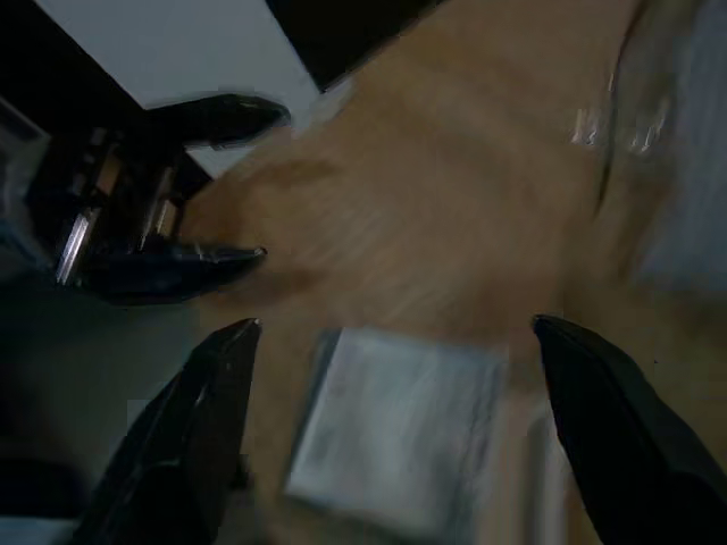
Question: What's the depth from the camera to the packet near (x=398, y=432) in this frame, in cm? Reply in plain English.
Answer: That's 17.8 centimetres.

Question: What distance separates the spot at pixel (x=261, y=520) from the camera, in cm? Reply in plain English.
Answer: I'd estimate 18.3 centimetres.

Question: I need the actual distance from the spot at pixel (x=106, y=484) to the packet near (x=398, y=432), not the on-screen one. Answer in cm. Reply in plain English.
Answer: roughly 12.9 centimetres

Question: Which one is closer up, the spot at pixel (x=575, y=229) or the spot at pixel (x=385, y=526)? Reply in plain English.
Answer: The spot at pixel (x=385, y=526), by the look of it.

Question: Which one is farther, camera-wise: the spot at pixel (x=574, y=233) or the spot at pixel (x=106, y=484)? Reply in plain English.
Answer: The spot at pixel (x=574, y=233) is farther.

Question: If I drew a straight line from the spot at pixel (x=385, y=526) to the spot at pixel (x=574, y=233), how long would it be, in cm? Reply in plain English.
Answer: Somewhere around 14.0 centimetres.

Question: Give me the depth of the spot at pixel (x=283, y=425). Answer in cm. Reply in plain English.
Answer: About 20.6 centimetres.

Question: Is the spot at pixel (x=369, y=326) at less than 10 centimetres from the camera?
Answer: No.

